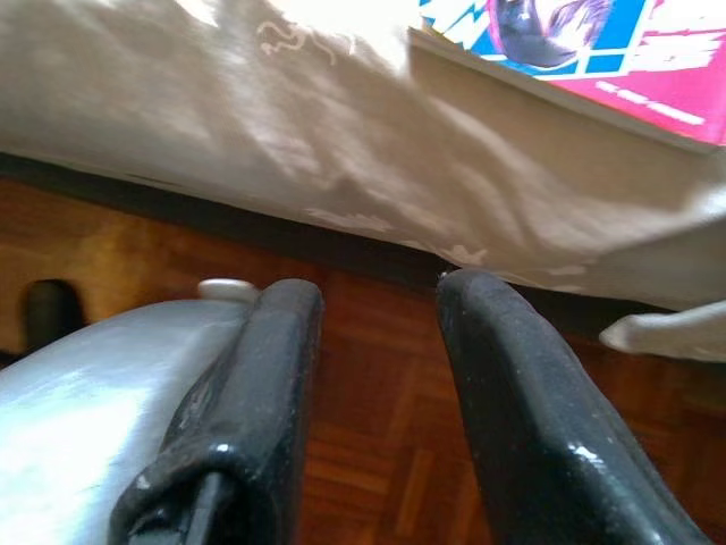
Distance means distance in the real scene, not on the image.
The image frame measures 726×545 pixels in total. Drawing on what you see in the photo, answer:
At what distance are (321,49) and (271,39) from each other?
0.078ft

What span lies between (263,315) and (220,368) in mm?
13

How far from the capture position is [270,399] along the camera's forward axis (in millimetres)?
59

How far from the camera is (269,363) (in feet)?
0.208

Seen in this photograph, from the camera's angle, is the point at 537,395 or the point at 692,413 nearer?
the point at 537,395

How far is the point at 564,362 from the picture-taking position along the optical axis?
2.50 inches

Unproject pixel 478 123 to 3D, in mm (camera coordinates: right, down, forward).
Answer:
(48, -59, 184)

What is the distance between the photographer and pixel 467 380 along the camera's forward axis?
8.6cm

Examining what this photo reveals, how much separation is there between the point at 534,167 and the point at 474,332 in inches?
5.39

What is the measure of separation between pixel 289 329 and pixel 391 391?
689 millimetres

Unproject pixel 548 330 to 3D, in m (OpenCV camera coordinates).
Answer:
(0.030, 0.010, 0.071)

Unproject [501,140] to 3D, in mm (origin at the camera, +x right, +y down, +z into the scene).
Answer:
(59, -53, 186)

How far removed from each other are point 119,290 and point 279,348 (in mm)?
699

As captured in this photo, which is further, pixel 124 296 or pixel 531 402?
pixel 124 296

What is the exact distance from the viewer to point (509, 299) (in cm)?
7.9

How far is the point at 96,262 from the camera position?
675 mm

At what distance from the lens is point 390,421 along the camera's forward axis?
2.425ft

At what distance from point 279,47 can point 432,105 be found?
7.0 cm

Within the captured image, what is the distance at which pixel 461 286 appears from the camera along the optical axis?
91 mm

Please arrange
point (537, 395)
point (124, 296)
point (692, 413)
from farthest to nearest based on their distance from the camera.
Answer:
point (692, 413)
point (124, 296)
point (537, 395)

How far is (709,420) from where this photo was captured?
0.842 metres

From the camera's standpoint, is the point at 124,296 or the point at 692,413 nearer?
the point at 124,296

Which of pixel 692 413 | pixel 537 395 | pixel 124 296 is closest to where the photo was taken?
pixel 537 395
